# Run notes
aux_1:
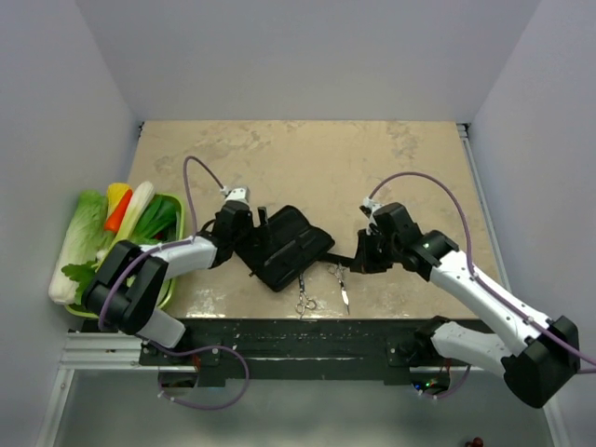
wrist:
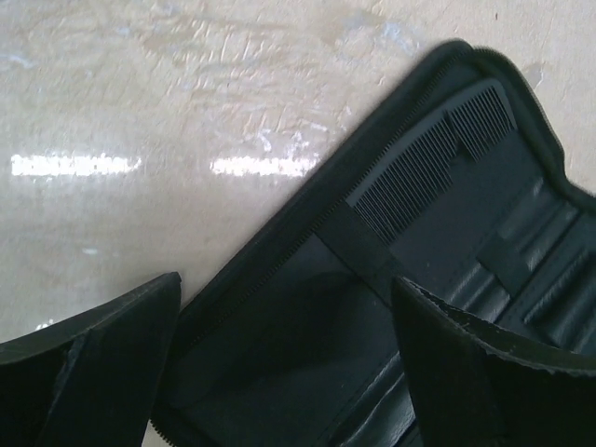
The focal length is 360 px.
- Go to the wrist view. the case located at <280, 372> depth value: 6.2 inches.
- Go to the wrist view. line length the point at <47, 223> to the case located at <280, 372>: 4.4 inches.
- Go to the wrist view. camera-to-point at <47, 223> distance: 5.4 inches.
